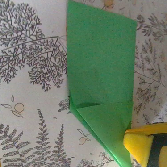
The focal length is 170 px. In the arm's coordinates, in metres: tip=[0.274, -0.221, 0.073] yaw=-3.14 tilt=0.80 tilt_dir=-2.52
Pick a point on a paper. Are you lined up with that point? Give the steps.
Paper: pixel (101, 71)
Where the gripper would land, going straight down: (31, 135)
Error right in the picture ≈ 0.077 m
Error up in the picture ≈ 0.056 m
Picture right, in the arm's axes = (cos(yaw), sin(yaw)) = (cos(-3.14), sin(-3.14)) = (-1.000, -0.002)
Picture up, in the arm's axes = (-sin(yaw), cos(yaw)) = (0.002, -1.000)
Move = error right · picture right + error up · picture up = 0.077 · (-1.000, -0.002) + 0.056 · (0.002, -1.000) = (-0.077, -0.056) m
Goal = tip + move = (0.274, -0.221) + (-0.077, -0.056) = (0.197, -0.277) m
Length of the move = √((-0.077)² + (-0.056)²) = 0.095 m
Lined up (within 0.02 m)? 0.095 ≥ 0.02, so no
